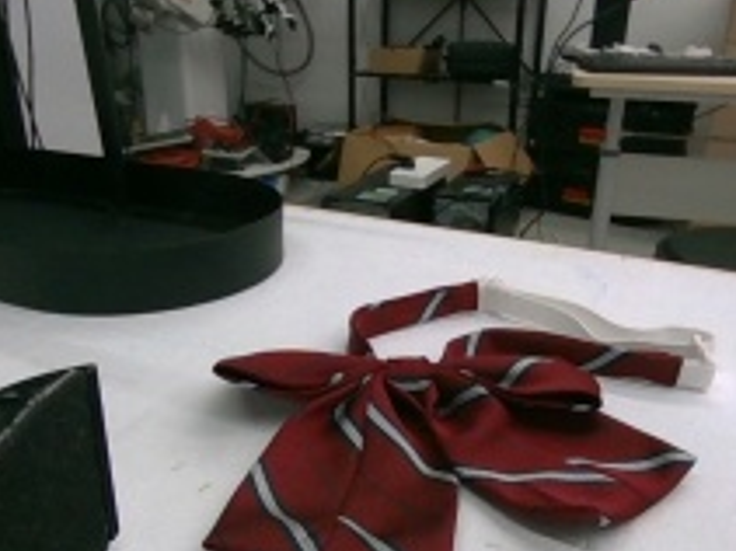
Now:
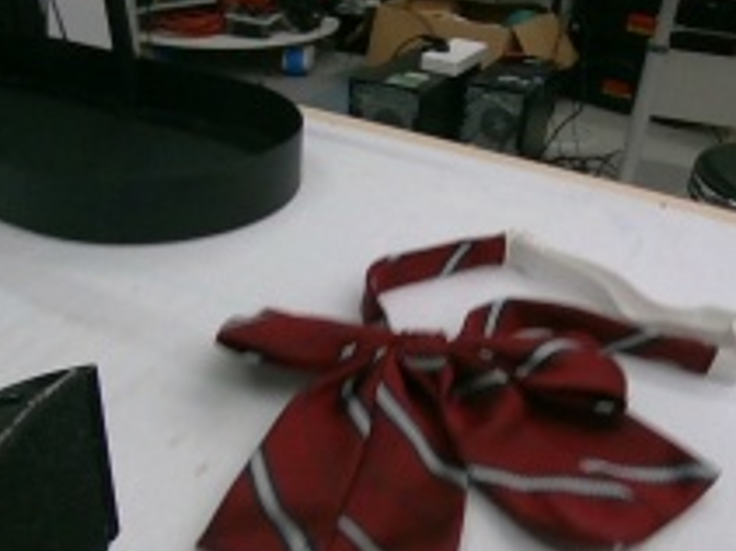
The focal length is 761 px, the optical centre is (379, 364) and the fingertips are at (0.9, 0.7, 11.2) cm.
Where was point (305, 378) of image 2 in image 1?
[298, 402]
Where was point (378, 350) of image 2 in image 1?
[365, 376]
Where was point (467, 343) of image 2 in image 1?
[449, 364]
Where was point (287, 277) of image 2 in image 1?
[276, 331]
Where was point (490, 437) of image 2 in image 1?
[476, 441]
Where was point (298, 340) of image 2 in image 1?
[289, 369]
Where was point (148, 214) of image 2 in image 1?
[142, 284]
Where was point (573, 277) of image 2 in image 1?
[543, 313]
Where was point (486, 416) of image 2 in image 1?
[471, 424]
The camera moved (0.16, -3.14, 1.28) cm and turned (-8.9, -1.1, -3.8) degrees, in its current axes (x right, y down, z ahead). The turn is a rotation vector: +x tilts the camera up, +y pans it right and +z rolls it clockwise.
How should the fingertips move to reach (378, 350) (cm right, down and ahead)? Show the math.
Match in image 1: (365, 376)
Lens distortion: small
Corrected for the turn = (365, 376) rotated by (8.9, 1.1, 3.8) degrees = (383, 257)
Disparity in y = 257 - 350 = -93 px
Pixels from centre = 257 - 364 = -107 px
Depth = (focal length · move down - pixels from centre · move ahead) / disparity = (761 · (-3.14) - (-107) · 1.28) / (-93) = (-2389.54 - (-136.96)) / (-93) = -2252.58 / (-93) = 24.2 cm
Right of the camera = (x - centre x) · depth / focal length = (378 - 379) · 24.2 / 761 = 0.0 cm
Down from the camera = (y - centre y) · depth / focal length = (350 - 364) · 24.2 / 761 = -0.4 cm
Offset = (right, down, depth) - fingertips = (0.0, -0.4, 24.2) - (0.9, 0.7, 11.2) = (-0.9, -1.1, 13.0) cm
If I closed now, would that point be between the fingertips? no
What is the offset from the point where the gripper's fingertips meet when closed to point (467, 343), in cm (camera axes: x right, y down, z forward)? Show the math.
Match in image 1: (449, 364)
Lens distortion: small
Corrected for the turn = (449, 364) rotated by (8.9, 1.1, 3.8) degrees = (468, 250)
Disparity in y = 250 - 343 = -93 px
Pixels from centre = 250 - 364 = -114 px
Depth = (focal length · move down - pixels from centre · move ahead) / disparity = (761 · (-3.14) - (-114) · 1.28) / (-93) = (-2389.54 - (-145.92)) / (-93) = -2243.62 / (-93) = 24.1 cm
Right of the camera = (x - centre x) · depth / focal length = (467 - 379) · 24.1 / 761 = 2.8 cm
Down from the camera = (y - centre y) · depth / focal length = (343 - 364) · 24.1 / 761 = -0.7 cm
Offset = (right, down, depth) - fingertips = (2.8, -0.7, 24.1) - (0.9, 0.7, 11.2) = (1.9, -1.4, 12.9) cm
If I closed now, would that point be between the fingertips? no
